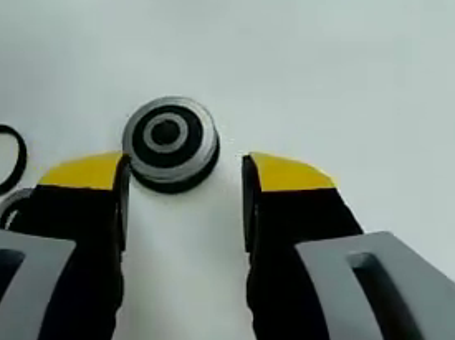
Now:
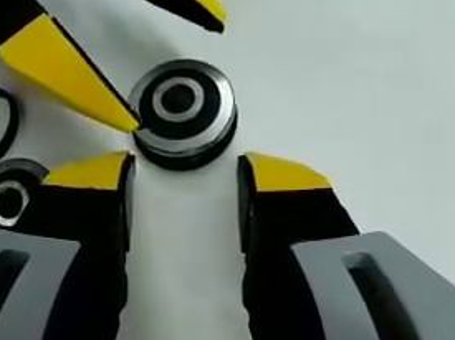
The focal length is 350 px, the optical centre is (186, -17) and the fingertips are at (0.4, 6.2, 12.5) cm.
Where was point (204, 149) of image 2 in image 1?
[190, 175]
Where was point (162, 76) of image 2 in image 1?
[152, 113]
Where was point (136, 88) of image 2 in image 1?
[129, 124]
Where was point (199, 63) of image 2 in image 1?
[184, 99]
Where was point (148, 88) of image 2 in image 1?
[139, 123]
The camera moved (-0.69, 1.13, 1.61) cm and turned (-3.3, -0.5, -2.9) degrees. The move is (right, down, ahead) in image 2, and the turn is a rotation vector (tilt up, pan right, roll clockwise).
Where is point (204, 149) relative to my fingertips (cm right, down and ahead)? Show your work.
In image 1: (190, 175)
Lens distortion: too large to triangulate
Depth by eye ≈ 11.4 cm
Right of the camera ≈ 0.6 cm
Down from the camera ≈ 5.9 cm
Offset = (right, down, depth) − fingertips = (0.6, 5.9, 11.4) − (0.4, 6.2, 12.5) = (0.2, -0.3, -1.1) cm
Is that point where the fingertips would close? yes
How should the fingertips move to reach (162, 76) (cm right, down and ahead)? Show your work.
In image 1: (152, 113)
Lens distortion: too large to triangulate
Depth by eye ≈ 13.5 cm
Right of the camera = (x − centre x) × depth / focal length = (162 − 186) × 13.5 / 350 = -0.9 cm
Down from the camera = (y − centre y) × depth / focal length = (76 − (-17)) × 13.5 / 350 = 3.6 cm
Offset = (right, down, depth) − fingertips = (-0.9, 3.6, 13.5) − (0.4, 6.2, 12.5) = (-1.3, -2.6, 1.0) cm
Is that point where the fingertips would close? no
